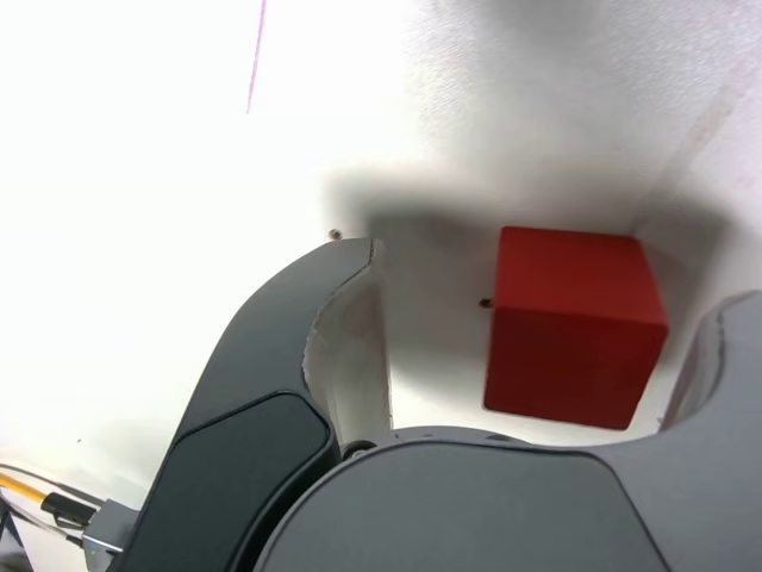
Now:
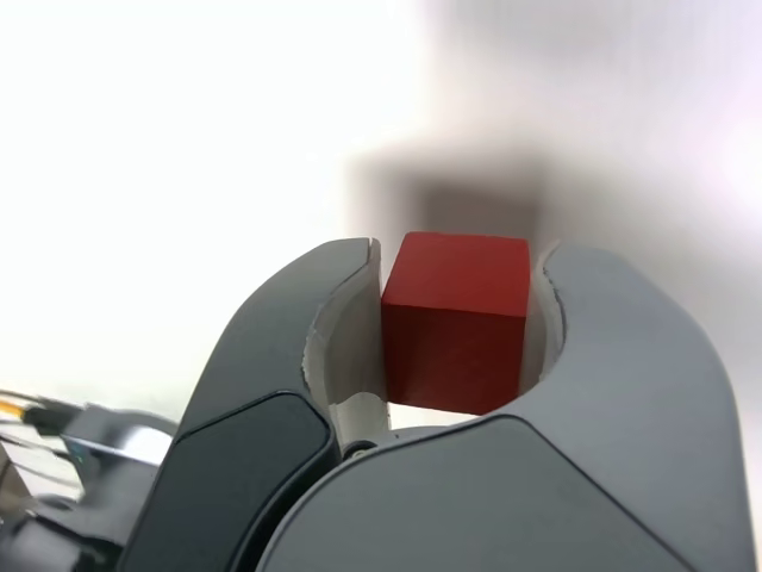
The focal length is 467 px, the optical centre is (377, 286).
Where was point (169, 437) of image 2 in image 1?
hidden
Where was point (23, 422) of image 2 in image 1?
[41, 508]
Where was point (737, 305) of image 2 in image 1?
out of view
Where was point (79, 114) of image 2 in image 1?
[190, 351]
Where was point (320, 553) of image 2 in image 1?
on the gripper
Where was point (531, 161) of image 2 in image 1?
hidden
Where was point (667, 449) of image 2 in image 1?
out of view
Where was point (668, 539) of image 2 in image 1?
on the gripper
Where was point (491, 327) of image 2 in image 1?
moved
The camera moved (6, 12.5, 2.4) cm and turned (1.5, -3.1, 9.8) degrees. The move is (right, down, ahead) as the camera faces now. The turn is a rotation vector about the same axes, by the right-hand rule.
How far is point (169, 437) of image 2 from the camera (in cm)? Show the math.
Match in image 1: hidden, so can't triangulate
Depth by eye ≈ 33.3 cm
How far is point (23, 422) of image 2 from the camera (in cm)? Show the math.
Match in image 1: (41, 508)
Lens distortion: small
Corrected for the turn = (41, 508) rotated by (-1.5, 3.1, -9.8) degrees = (116, 566)
Shift in y = 566 - 422 = 144 px
Pixels from centre = 566 - 286 = 280 px
Depth = (focal length · move down - pixels from centre · move ahead) / shift = (467 · 12.5 - 280 · 2.4) / 144 = (5837.5 - 672) / 144 = 5165.5 / 144 = 35.9 cm
